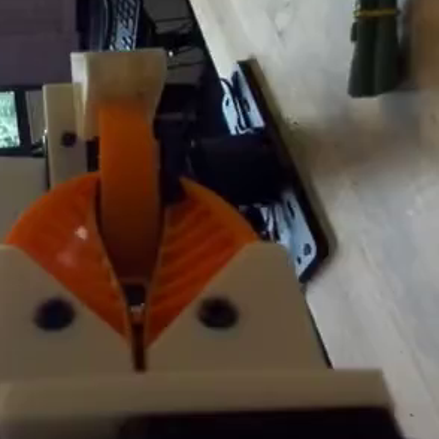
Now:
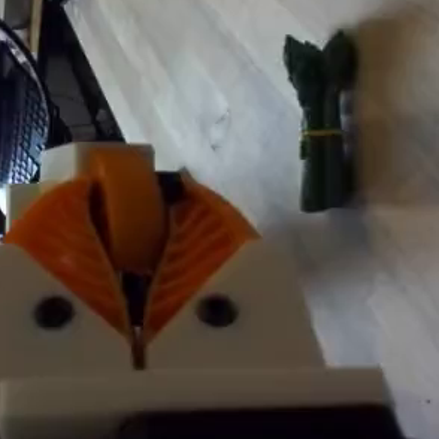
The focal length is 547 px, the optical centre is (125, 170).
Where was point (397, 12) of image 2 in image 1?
out of view
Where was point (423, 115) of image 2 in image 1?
out of view
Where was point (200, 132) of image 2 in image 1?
[268, 18]
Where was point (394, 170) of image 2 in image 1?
out of view
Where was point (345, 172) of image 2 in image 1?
[398, 55]
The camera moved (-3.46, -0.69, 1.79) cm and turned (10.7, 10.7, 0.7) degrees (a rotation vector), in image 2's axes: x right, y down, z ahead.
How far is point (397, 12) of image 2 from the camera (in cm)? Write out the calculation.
In image 1: out of view, so can't triangulate
Depth by eye ~ 27.9 cm
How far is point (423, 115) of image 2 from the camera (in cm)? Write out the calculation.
In image 1: out of view, so can't triangulate
Depth by eye ~ 26.9 cm
